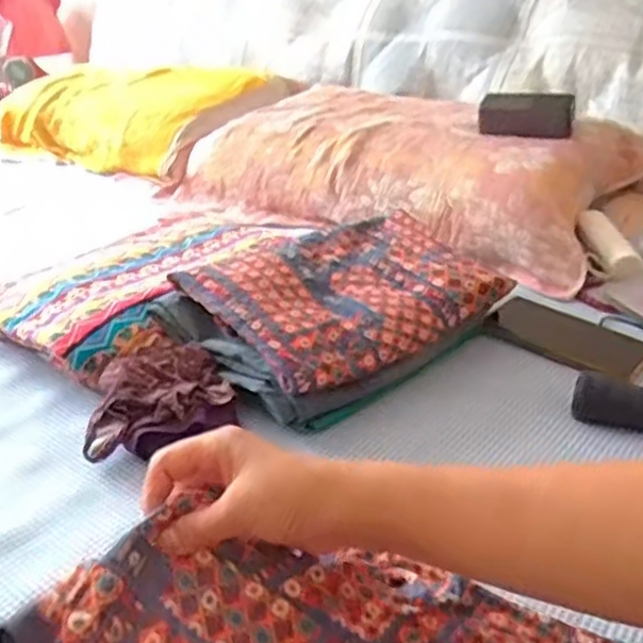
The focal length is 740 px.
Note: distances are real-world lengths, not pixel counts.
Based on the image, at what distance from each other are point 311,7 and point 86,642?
142.2 cm

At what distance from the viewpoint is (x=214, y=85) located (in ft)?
4.509

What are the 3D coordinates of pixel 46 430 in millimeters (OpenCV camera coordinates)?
(-252, 100, 679)

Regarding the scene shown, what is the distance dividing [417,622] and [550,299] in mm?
526

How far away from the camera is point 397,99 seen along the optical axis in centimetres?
124.8

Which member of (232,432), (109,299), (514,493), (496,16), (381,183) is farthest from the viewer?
(496,16)

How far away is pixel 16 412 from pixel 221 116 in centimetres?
75.1

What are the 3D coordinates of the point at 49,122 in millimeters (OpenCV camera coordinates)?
(-544, -397, 1476)

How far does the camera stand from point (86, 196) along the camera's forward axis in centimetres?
131.9

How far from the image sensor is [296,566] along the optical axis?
0.439 meters

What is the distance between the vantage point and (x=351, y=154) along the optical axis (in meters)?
1.064

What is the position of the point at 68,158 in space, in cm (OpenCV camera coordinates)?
(-49.3, -31.9, 143.9)

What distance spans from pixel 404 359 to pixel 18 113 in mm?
1183

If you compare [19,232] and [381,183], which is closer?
[381,183]

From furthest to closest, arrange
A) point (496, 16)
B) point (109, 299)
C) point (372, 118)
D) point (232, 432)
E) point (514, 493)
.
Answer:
1. point (496, 16)
2. point (372, 118)
3. point (109, 299)
4. point (232, 432)
5. point (514, 493)

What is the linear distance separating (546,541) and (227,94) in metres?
1.147

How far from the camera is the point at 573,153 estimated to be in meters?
1.018

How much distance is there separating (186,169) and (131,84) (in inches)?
13.43

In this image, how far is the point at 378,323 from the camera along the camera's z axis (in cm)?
71.0

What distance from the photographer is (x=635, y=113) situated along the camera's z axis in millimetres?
1127

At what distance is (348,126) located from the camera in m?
1.154

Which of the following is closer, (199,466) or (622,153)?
(199,466)

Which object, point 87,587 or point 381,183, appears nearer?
point 87,587
